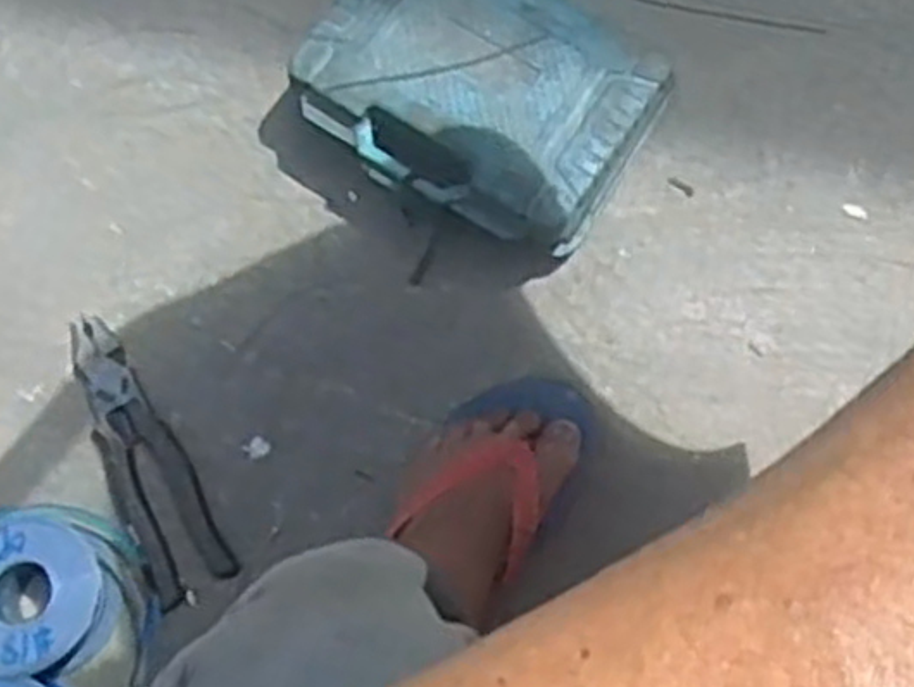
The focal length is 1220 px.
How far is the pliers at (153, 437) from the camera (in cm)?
86.8
